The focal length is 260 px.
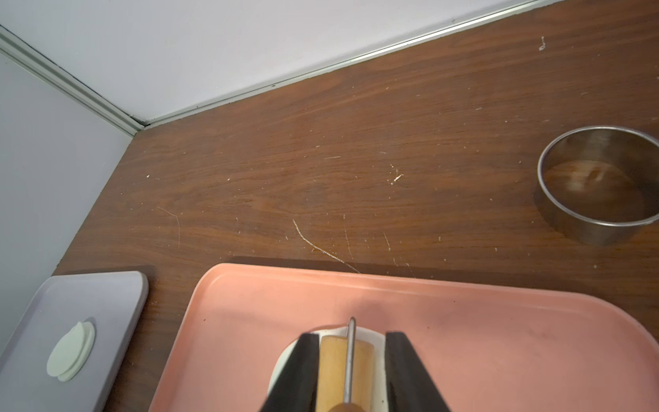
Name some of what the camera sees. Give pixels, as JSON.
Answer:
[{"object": "steel ring cutter", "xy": [604, 229]}]

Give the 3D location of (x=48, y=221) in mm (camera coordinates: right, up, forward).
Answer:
(-579, -30, 570)

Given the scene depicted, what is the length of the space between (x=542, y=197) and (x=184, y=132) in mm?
601

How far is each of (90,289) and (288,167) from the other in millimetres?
367

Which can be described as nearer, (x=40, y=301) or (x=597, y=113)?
(x=597, y=113)

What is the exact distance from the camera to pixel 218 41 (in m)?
0.443

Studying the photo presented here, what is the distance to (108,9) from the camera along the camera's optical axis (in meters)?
0.430

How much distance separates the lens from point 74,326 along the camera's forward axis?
40.5 cm

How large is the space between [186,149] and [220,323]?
1.163 feet

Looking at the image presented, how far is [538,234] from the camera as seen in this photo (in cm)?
19.9

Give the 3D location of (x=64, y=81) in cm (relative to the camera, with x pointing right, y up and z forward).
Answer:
(-55.6, 24.5, 57.5)

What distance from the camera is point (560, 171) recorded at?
210 millimetres

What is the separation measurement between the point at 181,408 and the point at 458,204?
1.056 feet

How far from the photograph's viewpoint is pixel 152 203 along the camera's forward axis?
1.575 ft

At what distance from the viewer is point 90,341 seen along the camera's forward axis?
1.206ft

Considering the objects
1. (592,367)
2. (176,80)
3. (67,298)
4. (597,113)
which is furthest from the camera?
(176,80)

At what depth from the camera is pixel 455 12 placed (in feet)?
1.111
